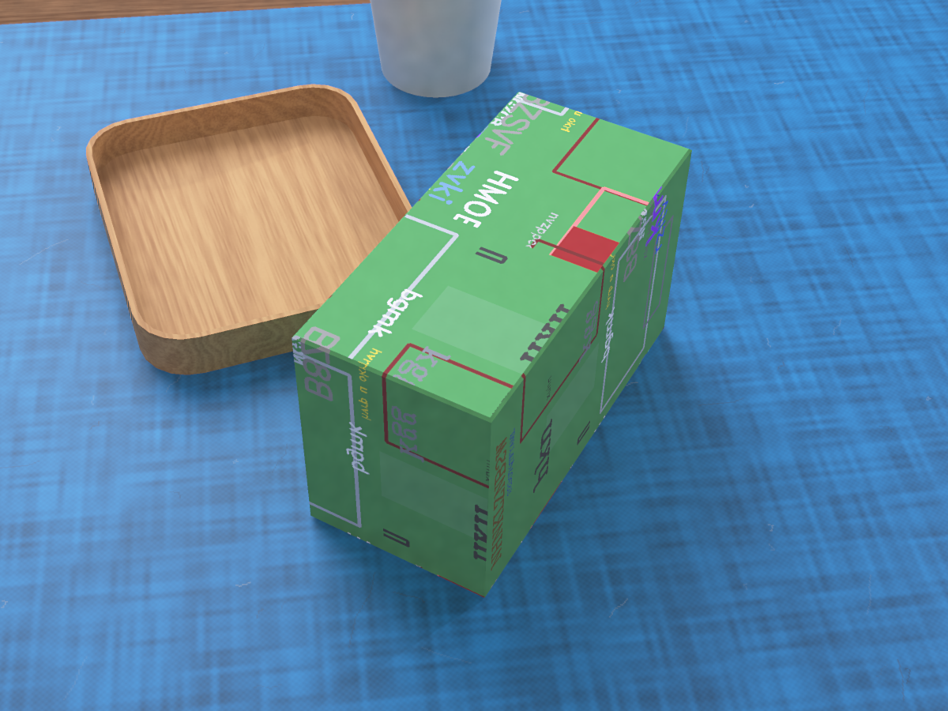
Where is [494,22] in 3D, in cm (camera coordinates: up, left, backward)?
(13.3, -0.8, -57.0)

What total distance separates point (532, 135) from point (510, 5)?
21.2 cm

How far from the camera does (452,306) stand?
1.257ft

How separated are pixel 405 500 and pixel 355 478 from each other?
0.02 meters

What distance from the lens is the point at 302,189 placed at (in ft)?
1.75

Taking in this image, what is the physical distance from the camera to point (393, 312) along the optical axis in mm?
381

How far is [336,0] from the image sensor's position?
91.08 inches

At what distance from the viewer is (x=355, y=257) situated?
0.51 meters

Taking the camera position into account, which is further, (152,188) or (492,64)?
(492,64)

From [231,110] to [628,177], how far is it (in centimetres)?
19.4

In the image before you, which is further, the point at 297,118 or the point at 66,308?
the point at 297,118

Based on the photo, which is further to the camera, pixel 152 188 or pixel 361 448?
pixel 152 188

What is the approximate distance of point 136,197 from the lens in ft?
1.74

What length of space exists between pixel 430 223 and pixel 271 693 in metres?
0.14

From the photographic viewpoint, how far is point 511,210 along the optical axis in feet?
1.35

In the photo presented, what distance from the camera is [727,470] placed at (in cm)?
44.5

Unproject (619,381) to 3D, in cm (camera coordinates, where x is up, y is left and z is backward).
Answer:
(-0.8, -4.7, -46.0)
